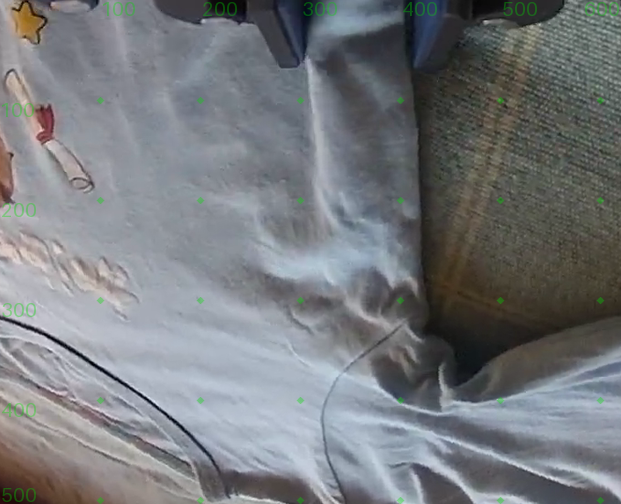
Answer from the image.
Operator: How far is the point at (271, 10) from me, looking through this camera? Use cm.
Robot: 10.7
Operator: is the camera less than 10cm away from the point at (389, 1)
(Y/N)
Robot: N
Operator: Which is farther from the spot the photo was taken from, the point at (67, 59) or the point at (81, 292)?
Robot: point at (81, 292)
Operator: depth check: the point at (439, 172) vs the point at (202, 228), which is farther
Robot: point at (202, 228)
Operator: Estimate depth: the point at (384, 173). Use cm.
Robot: 17.2
